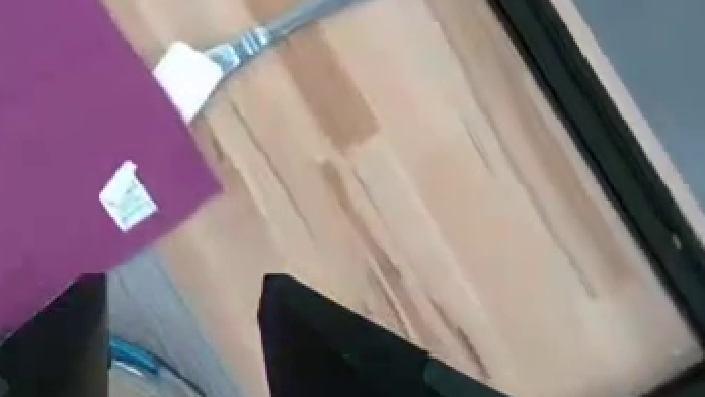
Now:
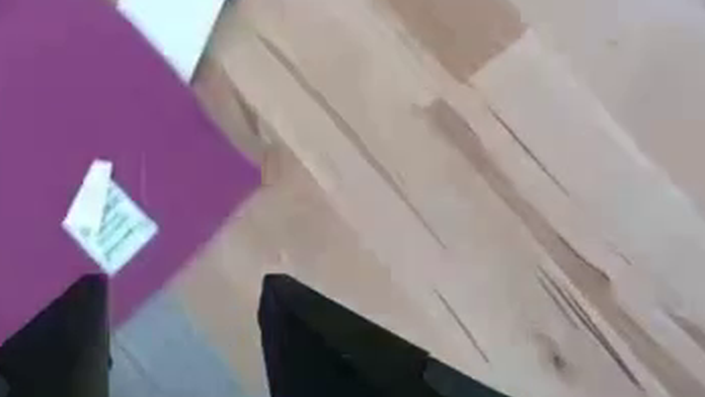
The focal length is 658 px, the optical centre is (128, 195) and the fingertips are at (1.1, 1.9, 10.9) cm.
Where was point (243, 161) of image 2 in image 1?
[213, 177]
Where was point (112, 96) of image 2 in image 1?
[140, 125]
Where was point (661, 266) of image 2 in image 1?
[426, 270]
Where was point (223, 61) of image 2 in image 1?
[209, 117]
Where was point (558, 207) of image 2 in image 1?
[379, 230]
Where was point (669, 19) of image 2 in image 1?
[449, 137]
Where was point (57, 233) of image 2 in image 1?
[93, 202]
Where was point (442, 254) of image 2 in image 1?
[314, 247]
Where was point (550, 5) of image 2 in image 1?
[393, 118]
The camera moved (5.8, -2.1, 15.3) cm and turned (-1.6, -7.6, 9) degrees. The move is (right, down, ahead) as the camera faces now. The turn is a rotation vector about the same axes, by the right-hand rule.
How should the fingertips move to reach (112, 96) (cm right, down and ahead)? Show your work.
Match in image 1: (140, 125)
Lens distortion: small
With the camera's turn undone = (140, 125) rotated by (1.6, 7.6, -9) degrees = (215, 98)
Parallax in x = 215 - 112 = 103 px
Pixels from centre = 215 - 128 = 87 px
Depth = (focal length * move right - pixels from centre * move ahead) / parallax = (658 * 5.8 - 87 * 15.3) / 103 = (3816.4 - 1331.1) / 103 = 2485.3 / 103 = 24.1 cm
Right of the camera = (x - centre x) * depth / focal length = (112 - 128) * 24.1 / 658 = -0.6 cm
Down from the camera = (y - centre y) * depth / focal length = (96 - 195) * 24.1 / 658 = -3.6 cm
From the fingertips = (right, down, depth) - fingertips = (-0.6, -3.6, 24.1) - (1.1, 1.9, 10.9) = (-1.7, -5.5, 13.2) cm
Is that point where the fingertips would close? no
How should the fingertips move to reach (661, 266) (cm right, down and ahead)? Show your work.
Match in image 1: (426, 270)
Lens distortion: small
With the camera's turn undone = (426, 270) rotated by (1.6, 7.6, -9) degrees = (545, 198)
Parallax in x = 545 - 661 = -116 px
Pixels from centre = 545 - 128 = 417 px
Depth = (focal length * move right - pixels from centre * move ahead) / parallax = (658 * 5.8 - 417 * 15.3) / (-116) = (3816.4 - 6380.1) / (-116) = -2563.7 / (-116) = 22.1 cm
Right of the camera ~ 18.2 cm
Down from the camera ~ 2.4 cm
From the fingertips = (right, down, depth) - fingertips = (18.2, 2.4, 22.1) - (1.1, 1.9, 10.9) = (17.1, 0.5, 11.2) cm
Is that point where the fingertips would close? no
